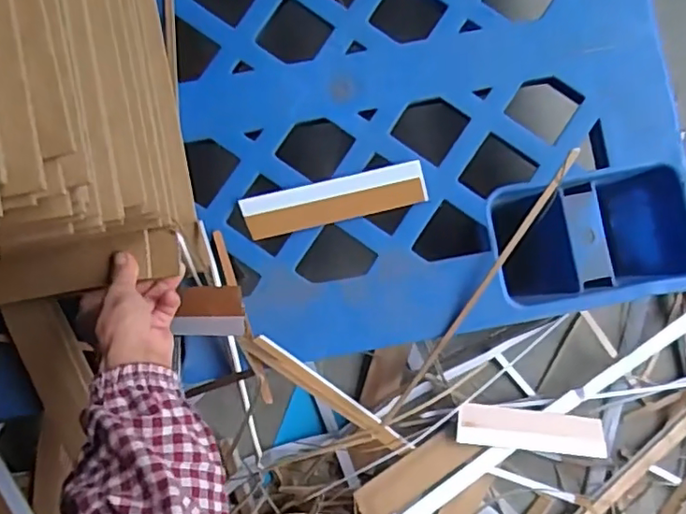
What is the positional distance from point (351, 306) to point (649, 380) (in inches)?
15.41

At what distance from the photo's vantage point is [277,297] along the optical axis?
0.57 m

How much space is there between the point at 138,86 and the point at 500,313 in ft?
1.28

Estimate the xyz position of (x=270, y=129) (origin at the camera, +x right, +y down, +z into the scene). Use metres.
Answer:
(-0.072, -0.127, 0.581)

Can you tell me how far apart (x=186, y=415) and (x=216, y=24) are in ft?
1.29

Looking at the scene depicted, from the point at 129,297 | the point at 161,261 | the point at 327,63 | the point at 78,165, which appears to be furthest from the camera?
the point at 327,63

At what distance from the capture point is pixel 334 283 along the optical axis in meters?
0.58

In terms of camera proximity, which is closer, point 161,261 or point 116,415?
point 116,415

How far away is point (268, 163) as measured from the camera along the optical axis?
58.0cm

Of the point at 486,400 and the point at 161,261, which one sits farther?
the point at 486,400

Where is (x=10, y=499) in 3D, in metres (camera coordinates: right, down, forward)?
(-0.366, 0.267, 0.642)

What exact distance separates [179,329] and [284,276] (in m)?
0.12

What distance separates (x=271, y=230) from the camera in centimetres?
57.5

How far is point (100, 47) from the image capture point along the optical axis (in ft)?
1.33

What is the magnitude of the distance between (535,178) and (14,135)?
1.512 ft

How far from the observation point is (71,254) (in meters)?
0.49

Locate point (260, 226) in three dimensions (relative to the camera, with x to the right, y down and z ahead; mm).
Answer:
(-81, -30, 573)

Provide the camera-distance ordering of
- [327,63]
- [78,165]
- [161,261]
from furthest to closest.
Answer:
[327,63] → [161,261] → [78,165]

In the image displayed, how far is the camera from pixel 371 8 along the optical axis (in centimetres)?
58.3

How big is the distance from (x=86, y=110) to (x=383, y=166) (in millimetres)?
288

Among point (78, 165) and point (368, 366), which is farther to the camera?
point (368, 366)

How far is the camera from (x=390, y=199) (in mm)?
578

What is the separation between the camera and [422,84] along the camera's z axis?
587 millimetres
